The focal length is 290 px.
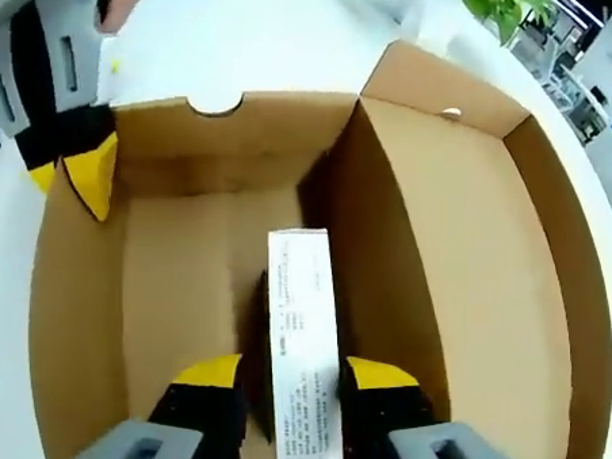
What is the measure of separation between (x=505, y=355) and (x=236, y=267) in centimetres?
16.5

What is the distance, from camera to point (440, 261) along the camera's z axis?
10.9cm

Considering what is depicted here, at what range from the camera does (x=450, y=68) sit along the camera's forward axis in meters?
0.131

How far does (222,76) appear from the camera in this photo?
0.866 feet

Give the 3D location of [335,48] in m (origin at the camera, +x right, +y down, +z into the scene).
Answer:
(0.044, -0.247, 0.333)

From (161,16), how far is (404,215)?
47.1 cm

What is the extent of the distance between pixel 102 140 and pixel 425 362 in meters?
0.170

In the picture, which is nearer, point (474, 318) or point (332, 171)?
point (474, 318)

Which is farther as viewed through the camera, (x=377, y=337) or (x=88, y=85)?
(x=377, y=337)

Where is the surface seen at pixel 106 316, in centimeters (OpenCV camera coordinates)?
(-11.4, 5.0, 12.9)

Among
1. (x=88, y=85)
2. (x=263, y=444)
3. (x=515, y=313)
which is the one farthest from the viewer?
(x=263, y=444)

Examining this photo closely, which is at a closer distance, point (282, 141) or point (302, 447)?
point (302, 447)

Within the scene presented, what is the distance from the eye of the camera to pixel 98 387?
0.334 feet

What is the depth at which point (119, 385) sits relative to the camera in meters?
0.125

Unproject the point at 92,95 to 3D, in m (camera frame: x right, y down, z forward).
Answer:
(-0.087, -0.057, 0.084)

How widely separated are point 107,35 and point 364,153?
5.36 inches

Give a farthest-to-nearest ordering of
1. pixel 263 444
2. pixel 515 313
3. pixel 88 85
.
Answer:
pixel 263 444, pixel 515 313, pixel 88 85

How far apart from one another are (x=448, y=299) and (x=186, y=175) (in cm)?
16.4

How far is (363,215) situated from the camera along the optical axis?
0.480 ft

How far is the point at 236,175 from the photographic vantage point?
0.183 meters

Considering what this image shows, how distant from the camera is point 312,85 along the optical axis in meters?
0.281

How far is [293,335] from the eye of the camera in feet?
0.361

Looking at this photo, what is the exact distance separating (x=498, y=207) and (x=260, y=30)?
365 mm
